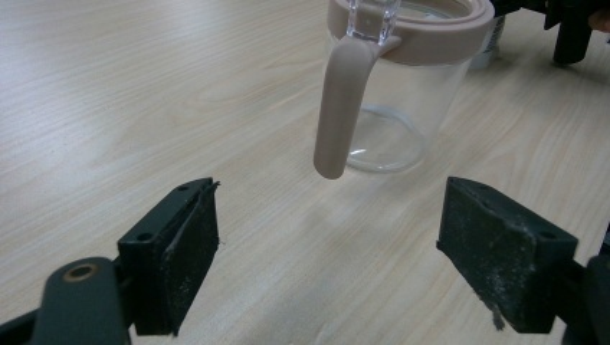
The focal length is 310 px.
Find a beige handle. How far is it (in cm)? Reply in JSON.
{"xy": [357, 53], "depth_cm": 12.1}
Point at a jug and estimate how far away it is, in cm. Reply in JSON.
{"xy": [425, 33], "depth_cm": 12.9}
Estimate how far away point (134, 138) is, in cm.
20.5
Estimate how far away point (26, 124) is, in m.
0.207
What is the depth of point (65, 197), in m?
0.170
